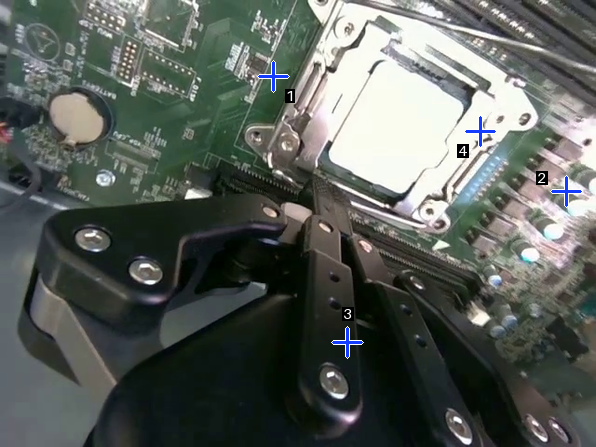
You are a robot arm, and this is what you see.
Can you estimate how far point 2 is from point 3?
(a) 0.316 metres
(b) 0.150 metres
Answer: b
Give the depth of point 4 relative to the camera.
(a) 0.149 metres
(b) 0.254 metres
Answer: a
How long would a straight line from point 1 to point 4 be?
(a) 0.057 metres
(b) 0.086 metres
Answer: b
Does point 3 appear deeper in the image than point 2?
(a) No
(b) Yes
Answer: a
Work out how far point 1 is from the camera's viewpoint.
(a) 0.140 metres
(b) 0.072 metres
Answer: a
